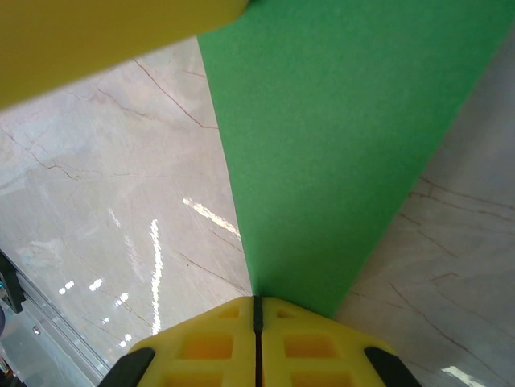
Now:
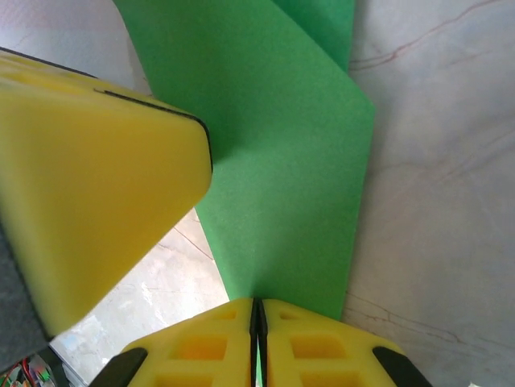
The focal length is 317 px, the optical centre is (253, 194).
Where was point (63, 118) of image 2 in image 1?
out of view
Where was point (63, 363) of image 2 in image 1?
[17, 271]
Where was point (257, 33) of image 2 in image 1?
out of view
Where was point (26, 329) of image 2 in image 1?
out of view
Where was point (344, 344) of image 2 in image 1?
on the gripper
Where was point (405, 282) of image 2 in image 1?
[470, 140]
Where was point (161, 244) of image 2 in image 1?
[138, 113]
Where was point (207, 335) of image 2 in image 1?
moved
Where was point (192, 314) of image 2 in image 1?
[168, 204]
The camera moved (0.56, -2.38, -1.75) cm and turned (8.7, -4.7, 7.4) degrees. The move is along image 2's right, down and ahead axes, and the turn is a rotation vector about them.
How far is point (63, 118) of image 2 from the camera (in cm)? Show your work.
In image 1: out of view, so can't triangulate
Estimated depth ≈ 3.9 cm
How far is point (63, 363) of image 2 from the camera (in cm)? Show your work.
In image 1: (17, 271)
Lens distortion: small
Corrected for the turn = (17, 271) rotated by (-8.7, 4.7, -7.4) degrees = (58, 347)
Shift in y = 347 - 363 = -16 px
Pixels from centre = 347 - 194 = 153 px
Depth = (focal length * move down - pixels from centre * move ahead) / shift = (317 * (-2.38) - 153 * (-1.75)) / (-16) = (-754.46 - (-267.75)) / (-16) = -486.71 / (-16) = 30.4 cm
